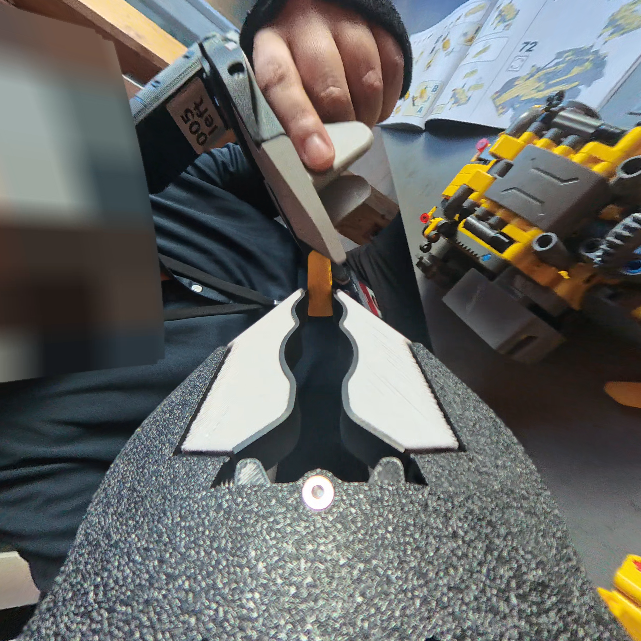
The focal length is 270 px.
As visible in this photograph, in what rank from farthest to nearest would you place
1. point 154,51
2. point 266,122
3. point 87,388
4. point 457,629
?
point 154,51 > point 87,388 > point 266,122 > point 457,629

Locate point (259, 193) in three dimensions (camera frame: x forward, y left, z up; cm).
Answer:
(41.0, 9.3, 19.4)

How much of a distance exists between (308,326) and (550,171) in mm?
281

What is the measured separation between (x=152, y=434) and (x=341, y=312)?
0.083 meters

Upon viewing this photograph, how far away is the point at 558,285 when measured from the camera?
0.122 meters

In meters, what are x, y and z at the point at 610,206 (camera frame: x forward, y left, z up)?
(0.112, -0.120, 0.047)

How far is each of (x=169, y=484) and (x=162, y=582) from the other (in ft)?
0.059

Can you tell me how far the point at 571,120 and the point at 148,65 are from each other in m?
1.048

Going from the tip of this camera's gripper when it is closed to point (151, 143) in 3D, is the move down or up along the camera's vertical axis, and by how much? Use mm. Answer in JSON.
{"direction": "up", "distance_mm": 101}

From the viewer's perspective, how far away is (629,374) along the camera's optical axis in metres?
0.133

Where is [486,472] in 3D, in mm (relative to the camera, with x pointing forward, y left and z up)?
(59, -37, -33)

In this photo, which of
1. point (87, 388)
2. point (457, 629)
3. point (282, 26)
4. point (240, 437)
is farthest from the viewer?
point (87, 388)

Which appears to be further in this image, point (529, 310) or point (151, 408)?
point (151, 408)

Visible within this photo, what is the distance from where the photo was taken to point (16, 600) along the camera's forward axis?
1196mm

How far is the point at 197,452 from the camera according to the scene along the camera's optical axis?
0.063 meters

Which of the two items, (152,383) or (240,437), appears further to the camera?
(152,383)

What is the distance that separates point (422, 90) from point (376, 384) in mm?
404

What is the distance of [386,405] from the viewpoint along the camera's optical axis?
7.4 cm

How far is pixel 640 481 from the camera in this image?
0.397ft

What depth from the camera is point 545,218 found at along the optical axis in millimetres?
111

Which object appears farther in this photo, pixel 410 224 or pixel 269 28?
pixel 410 224

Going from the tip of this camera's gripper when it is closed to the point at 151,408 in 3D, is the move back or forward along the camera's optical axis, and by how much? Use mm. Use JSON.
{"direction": "forward", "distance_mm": 122}

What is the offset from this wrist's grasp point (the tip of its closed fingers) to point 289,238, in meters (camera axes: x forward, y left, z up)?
(0.270, 0.048, 0.115)

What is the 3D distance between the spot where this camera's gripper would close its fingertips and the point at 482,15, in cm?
37.3

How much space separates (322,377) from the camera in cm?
35.1

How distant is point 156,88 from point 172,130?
22mm

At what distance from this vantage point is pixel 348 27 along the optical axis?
14.7 cm
